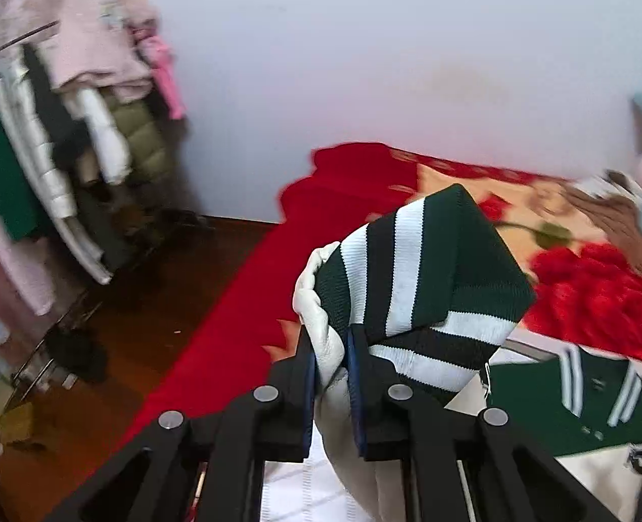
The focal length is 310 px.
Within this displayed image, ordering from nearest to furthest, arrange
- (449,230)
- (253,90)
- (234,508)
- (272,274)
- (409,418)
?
(234,508)
(409,418)
(449,230)
(272,274)
(253,90)

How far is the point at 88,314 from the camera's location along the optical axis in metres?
1.209

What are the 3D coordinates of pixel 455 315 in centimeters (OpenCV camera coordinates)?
(4.9, 2.0, 10.4)

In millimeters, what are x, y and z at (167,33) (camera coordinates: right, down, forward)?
(-673, -973, 934)

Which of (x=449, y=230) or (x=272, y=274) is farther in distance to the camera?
(x=272, y=274)

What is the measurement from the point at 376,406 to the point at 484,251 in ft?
0.217

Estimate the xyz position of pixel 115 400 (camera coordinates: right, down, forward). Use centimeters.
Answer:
(-75.4, 51.6, 86.2)

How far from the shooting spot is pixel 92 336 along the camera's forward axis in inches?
43.37

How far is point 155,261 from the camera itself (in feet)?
4.689

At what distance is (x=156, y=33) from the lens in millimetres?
941

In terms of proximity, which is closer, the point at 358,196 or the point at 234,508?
the point at 234,508

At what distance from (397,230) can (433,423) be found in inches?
2.87

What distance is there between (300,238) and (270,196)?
2.316 ft

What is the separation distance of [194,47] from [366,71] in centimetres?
72.8

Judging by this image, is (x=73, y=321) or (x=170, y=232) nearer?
(x=73, y=321)

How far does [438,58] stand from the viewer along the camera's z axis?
0.749 meters

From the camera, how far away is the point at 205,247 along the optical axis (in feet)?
4.799

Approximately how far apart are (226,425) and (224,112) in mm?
1335

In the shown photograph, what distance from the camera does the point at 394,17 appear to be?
70.2cm

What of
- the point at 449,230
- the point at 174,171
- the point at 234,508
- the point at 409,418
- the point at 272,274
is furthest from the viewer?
the point at 174,171

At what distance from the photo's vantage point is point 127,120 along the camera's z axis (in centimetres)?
88.2

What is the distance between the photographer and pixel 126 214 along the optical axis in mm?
1451

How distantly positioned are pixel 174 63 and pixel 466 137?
4.038ft
